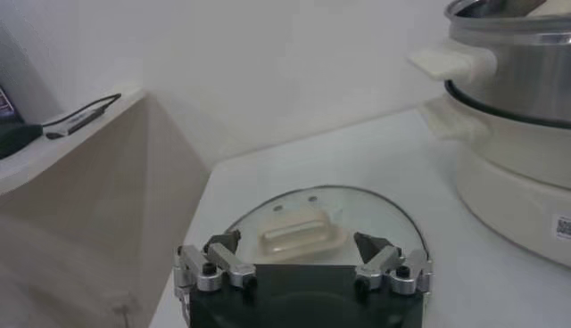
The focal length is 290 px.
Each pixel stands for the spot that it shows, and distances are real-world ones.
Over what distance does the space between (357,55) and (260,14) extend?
0.197 m

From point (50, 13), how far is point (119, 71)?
0.474 ft

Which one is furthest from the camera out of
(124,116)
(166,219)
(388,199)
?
(166,219)

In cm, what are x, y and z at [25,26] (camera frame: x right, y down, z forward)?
(-49.9, -26.5, 55.6)

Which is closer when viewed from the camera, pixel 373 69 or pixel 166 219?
pixel 373 69

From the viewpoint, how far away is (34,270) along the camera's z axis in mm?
910

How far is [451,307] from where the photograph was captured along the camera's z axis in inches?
10.73

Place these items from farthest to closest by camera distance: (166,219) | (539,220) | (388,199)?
(166,219), (388,199), (539,220)

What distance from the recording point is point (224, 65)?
0.582 m

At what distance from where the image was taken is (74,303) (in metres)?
0.992

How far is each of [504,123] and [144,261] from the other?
936 millimetres

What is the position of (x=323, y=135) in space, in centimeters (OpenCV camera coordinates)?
(7.8, -6.5, 63.1)

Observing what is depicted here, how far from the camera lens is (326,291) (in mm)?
143

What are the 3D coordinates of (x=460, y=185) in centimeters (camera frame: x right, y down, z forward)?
(21.4, 2.5, 35.9)

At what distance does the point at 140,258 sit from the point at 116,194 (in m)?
0.235

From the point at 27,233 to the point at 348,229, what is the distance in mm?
944

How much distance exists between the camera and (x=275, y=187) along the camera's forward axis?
1.717ft

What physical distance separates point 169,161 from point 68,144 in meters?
0.309

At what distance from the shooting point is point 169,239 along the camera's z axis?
823 mm

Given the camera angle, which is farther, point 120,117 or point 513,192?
point 120,117

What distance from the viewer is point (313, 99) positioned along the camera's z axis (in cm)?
60.9

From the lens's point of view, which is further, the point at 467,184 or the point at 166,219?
the point at 166,219

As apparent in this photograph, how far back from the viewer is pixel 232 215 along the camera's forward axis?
0.494 m
